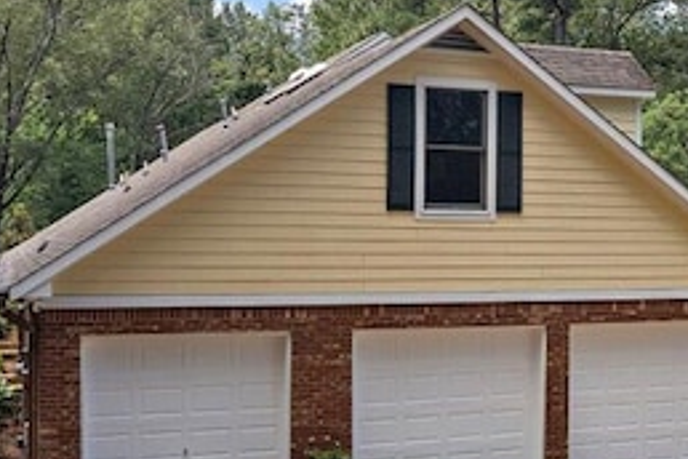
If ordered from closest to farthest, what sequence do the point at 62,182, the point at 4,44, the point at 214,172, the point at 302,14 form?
1. the point at 214,172
2. the point at 4,44
3. the point at 62,182
4. the point at 302,14

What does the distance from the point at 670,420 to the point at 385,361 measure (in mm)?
4329

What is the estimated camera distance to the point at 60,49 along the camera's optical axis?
34.3m

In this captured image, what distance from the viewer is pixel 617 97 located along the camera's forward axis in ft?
59.9

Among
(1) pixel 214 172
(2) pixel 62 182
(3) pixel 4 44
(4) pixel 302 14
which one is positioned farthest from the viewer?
(4) pixel 302 14

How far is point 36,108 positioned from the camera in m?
36.5

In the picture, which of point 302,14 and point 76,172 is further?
point 302,14

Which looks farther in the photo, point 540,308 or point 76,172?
point 76,172

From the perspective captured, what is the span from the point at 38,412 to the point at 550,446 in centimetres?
626

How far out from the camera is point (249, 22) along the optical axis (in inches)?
2287

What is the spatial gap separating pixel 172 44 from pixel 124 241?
27858 mm

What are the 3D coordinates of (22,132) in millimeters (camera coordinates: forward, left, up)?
(36721, 10829, 3316)

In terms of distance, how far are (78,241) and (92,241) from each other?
22 centimetres

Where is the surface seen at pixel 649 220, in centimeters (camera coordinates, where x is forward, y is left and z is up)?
(1347, -416, 13)

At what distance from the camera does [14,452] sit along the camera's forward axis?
14531 millimetres

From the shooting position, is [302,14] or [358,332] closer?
[358,332]

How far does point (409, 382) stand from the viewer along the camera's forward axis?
506 inches

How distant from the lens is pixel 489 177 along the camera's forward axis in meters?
12.9

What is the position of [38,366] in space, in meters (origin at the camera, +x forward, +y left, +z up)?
(11.60, 3.27, -1.50)

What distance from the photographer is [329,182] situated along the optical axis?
1242 centimetres

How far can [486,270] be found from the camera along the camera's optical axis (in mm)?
12895

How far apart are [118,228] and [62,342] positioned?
1.41 metres

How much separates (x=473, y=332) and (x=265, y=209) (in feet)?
10.4
